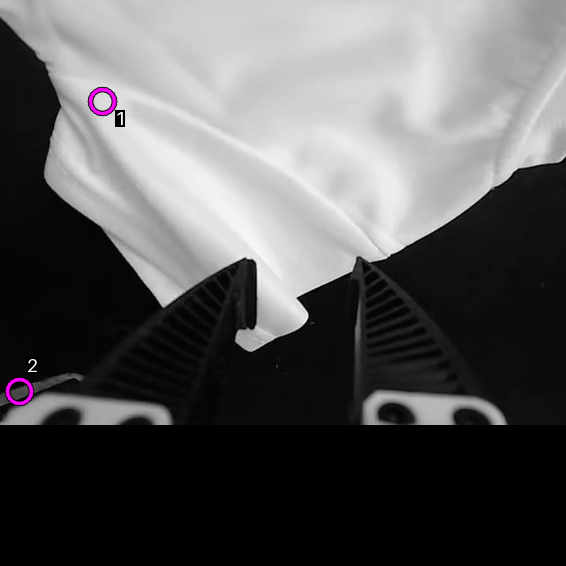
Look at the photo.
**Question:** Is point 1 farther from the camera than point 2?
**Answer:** no

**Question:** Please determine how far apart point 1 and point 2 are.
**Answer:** 134mm

